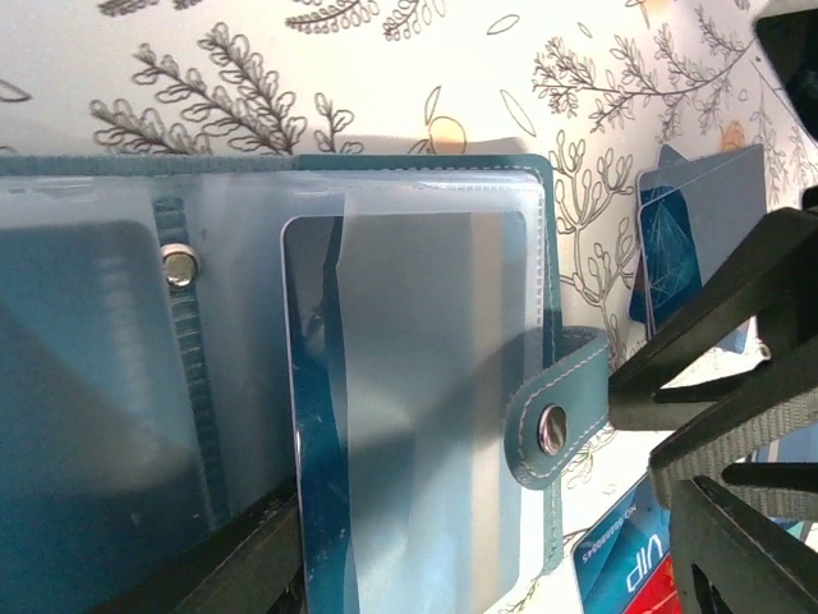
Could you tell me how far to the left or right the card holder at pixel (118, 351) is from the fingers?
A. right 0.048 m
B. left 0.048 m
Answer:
B. left 0.048 m
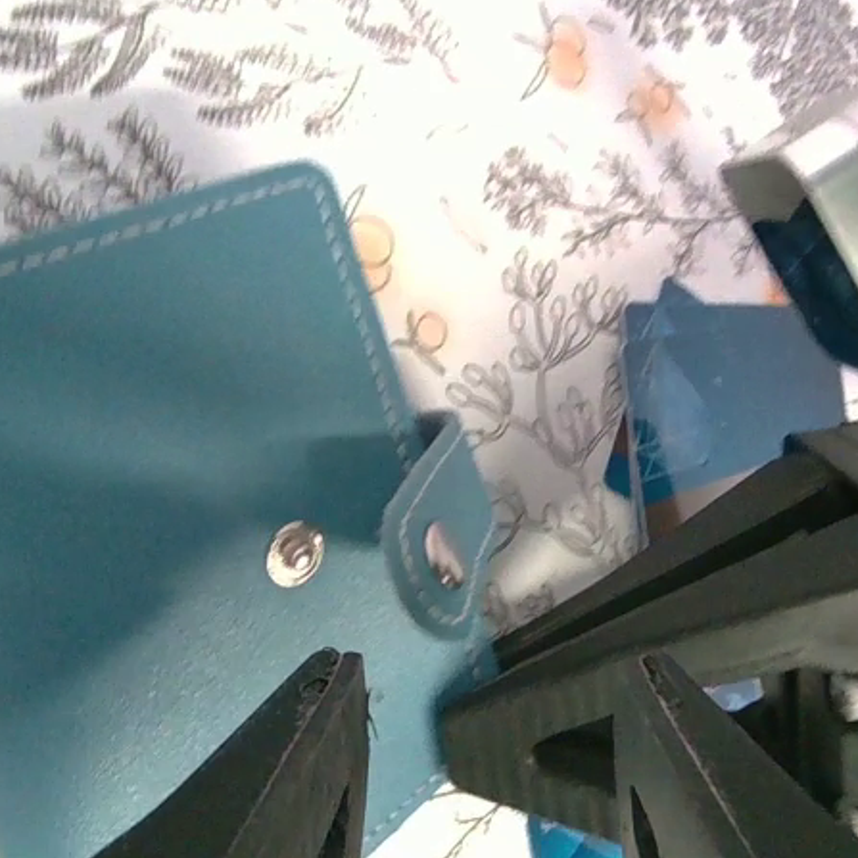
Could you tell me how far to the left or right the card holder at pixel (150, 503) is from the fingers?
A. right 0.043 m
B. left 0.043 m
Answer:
B. left 0.043 m
